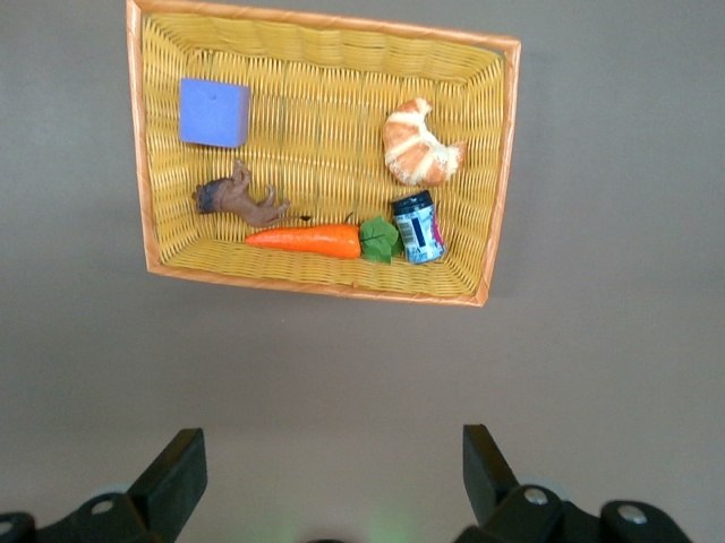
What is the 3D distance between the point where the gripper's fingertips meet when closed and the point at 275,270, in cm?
36.5

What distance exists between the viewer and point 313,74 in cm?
49.5

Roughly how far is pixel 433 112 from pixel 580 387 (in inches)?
16.44

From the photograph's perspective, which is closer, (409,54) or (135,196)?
(409,54)

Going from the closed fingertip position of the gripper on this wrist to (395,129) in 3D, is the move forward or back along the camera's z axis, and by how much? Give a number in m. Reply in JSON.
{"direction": "forward", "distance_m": 0.317}

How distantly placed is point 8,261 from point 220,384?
312 mm

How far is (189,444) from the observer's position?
136 millimetres

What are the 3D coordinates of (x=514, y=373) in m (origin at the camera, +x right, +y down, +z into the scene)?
(0.204, 0.137, 0.595)

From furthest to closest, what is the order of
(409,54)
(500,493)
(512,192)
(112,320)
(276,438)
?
(276,438)
(112,320)
(512,192)
(409,54)
(500,493)

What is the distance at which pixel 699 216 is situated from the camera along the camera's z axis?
1.764 ft

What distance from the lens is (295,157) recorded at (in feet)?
1.71

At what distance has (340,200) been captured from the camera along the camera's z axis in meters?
0.53

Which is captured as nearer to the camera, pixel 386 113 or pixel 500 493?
pixel 500 493

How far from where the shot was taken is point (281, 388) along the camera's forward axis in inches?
23.69

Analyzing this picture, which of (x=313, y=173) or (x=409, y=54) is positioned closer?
(x=409, y=54)

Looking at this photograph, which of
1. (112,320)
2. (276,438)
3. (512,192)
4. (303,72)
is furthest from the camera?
(276,438)

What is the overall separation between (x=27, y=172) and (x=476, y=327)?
593 mm

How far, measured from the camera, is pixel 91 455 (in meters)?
0.63

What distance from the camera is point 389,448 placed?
0.63 metres

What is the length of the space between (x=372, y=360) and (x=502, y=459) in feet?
1.55

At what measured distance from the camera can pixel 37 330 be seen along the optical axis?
1.912 ft

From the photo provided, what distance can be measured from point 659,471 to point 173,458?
0.74 meters

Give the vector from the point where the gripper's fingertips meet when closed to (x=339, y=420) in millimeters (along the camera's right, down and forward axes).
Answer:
(-26, 147, 451)

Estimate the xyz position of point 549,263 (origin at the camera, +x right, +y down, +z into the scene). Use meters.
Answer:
(0.234, -0.013, 0.555)

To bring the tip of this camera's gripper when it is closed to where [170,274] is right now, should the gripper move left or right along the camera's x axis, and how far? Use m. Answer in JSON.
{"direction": "left", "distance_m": 0.209}

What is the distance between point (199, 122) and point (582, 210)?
454 mm

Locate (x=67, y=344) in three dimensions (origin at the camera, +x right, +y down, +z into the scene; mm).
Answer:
(-403, 96, 587)
